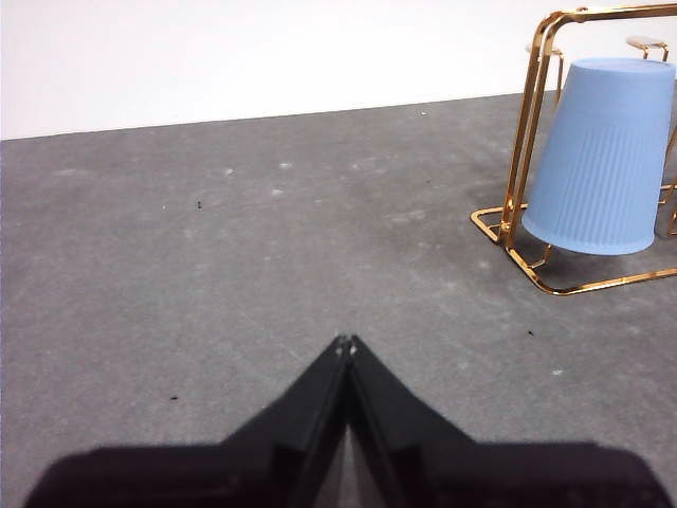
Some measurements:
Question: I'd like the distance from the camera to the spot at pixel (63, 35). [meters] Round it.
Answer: 0.62 meters

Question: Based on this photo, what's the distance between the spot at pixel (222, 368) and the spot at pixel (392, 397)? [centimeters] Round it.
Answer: 22 centimeters

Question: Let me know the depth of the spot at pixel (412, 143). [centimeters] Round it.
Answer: 60 centimeters

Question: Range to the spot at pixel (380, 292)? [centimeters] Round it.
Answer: 35 centimeters

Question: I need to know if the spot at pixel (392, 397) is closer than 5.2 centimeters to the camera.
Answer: no

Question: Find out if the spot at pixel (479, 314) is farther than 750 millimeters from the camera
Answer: no

